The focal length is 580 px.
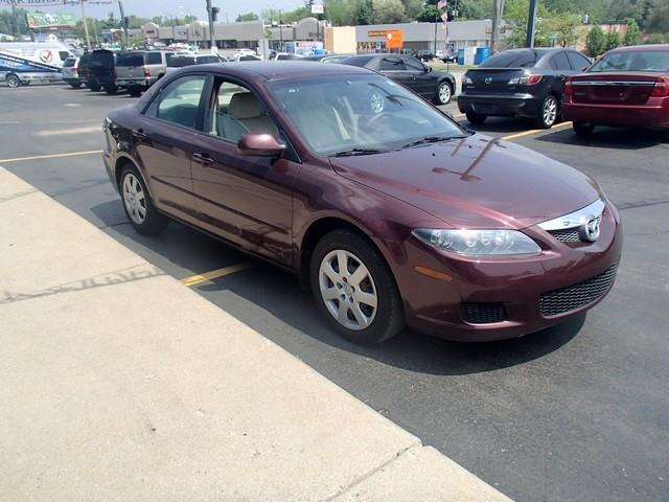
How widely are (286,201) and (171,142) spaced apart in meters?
1.55

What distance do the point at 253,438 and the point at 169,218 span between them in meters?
2.93

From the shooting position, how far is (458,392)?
3.01m

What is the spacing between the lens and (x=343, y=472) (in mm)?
2439

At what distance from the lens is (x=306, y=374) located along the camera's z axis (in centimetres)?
316

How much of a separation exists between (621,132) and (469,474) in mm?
10428

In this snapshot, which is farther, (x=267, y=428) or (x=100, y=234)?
(x=100, y=234)

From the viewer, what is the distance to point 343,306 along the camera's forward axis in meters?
3.49

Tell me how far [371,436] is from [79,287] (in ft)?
9.18

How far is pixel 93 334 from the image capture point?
3668mm

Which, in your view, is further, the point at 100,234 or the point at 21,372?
the point at 100,234

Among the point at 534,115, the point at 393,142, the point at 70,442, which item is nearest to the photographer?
the point at 70,442

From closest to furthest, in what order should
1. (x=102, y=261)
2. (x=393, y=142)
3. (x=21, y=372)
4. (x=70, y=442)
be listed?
(x=70, y=442), (x=21, y=372), (x=393, y=142), (x=102, y=261)

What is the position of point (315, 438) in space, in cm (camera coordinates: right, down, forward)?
(-9, 85, 265)

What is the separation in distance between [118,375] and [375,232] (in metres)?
1.61

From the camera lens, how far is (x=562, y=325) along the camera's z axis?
144 inches

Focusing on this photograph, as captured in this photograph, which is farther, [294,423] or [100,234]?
[100,234]

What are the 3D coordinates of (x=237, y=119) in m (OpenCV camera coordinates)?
(-0.71, -0.96, 4.26)

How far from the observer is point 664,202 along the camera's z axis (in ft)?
21.4

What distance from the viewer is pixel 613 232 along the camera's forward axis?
3.37m

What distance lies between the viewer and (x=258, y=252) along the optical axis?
4.09 m

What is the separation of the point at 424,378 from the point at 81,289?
2719 millimetres

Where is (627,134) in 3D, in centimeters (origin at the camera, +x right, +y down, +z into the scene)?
(546, -217, 1083)
